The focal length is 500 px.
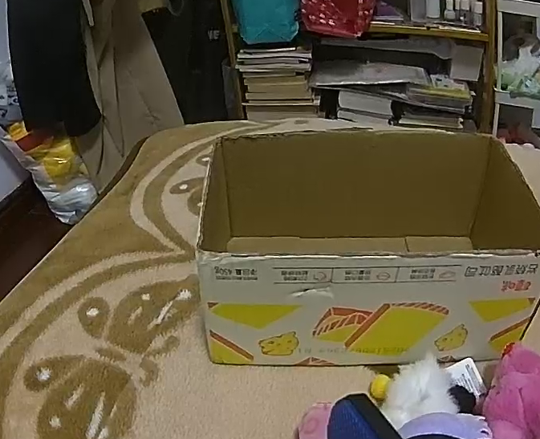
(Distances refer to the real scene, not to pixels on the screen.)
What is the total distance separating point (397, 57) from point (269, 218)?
3.224ft

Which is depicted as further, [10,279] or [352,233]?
[10,279]

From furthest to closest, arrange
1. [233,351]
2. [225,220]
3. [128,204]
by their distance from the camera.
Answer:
[128,204], [225,220], [233,351]

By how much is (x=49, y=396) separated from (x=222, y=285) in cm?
17.2

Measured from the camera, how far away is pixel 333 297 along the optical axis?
1.003ft

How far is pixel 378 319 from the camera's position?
0.319m

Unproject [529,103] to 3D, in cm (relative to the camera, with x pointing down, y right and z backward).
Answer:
(-29.2, 68.5, -111.8)

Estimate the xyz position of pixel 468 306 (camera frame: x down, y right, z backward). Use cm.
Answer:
(5.4, 13.8, -31.2)

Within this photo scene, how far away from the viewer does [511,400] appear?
0.252 metres

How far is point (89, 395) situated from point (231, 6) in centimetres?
105.3

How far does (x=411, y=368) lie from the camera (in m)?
0.307

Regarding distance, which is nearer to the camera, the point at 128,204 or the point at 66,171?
the point at 128,204

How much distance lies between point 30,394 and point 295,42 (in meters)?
1.084

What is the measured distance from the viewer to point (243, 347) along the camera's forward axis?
0.340m

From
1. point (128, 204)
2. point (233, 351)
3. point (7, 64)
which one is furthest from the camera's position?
point (7, 64)

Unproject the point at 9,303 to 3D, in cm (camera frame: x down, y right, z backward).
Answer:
(8.2, -25.2, -43.0)

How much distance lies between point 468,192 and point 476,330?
143 mm

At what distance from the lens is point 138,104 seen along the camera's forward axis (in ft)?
4.027

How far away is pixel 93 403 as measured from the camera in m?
0.335

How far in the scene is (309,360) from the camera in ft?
1.145

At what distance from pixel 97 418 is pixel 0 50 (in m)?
1.178

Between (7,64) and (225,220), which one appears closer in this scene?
(225,220)

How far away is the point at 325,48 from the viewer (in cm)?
127.0
